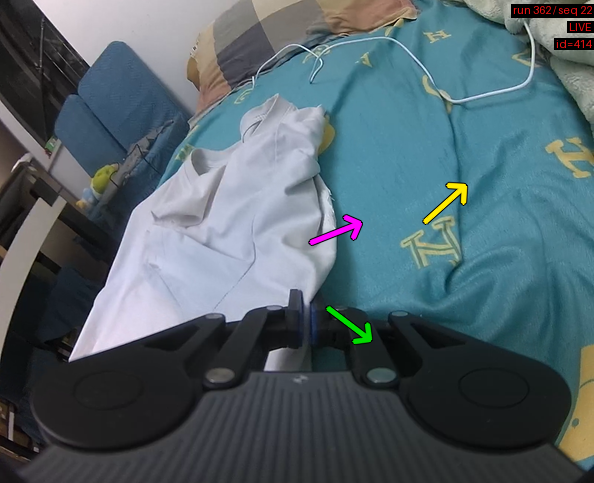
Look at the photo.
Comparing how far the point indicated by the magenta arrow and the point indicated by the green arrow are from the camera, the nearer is the point indicated by the green arrow.
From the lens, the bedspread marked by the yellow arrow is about eighteen centimetres away.
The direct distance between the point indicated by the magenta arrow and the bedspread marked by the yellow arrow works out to nine centimetres.
